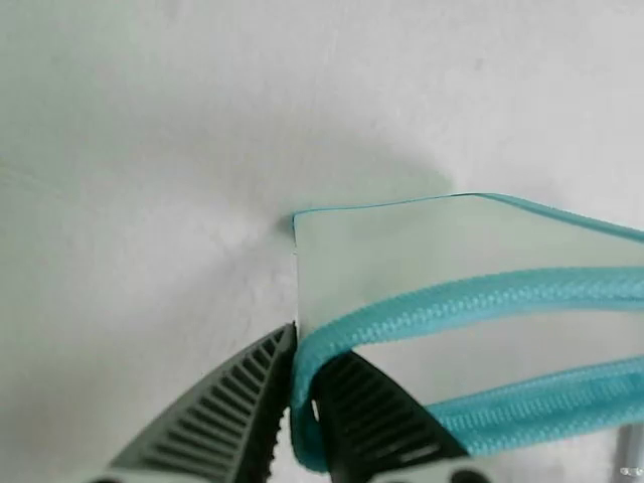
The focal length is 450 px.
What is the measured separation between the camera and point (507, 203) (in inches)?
11.78

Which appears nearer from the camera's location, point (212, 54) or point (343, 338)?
point (343, 338)

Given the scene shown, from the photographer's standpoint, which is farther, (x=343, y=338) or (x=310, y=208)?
(x=310, y=208)

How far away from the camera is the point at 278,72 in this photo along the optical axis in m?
0.30

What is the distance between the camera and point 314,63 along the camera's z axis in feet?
0.99

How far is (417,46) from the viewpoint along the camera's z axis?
305 mm

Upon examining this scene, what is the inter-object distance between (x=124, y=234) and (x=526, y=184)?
0.26 metres

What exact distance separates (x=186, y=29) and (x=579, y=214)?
0.937 feet

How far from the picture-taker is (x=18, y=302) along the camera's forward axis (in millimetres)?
278

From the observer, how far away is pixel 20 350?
10.85 inches

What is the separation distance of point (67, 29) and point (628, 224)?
0.39 m

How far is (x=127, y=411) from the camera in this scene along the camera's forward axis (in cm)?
27.6

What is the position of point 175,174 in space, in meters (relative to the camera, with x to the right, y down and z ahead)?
(-0.094, -0.045, 0.290)

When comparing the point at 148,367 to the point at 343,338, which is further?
the point at 148,367

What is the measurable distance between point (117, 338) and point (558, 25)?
0.36m

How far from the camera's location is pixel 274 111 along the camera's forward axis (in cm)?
29.7

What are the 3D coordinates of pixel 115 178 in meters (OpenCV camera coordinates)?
(-0.131, -0.042, 0.287)
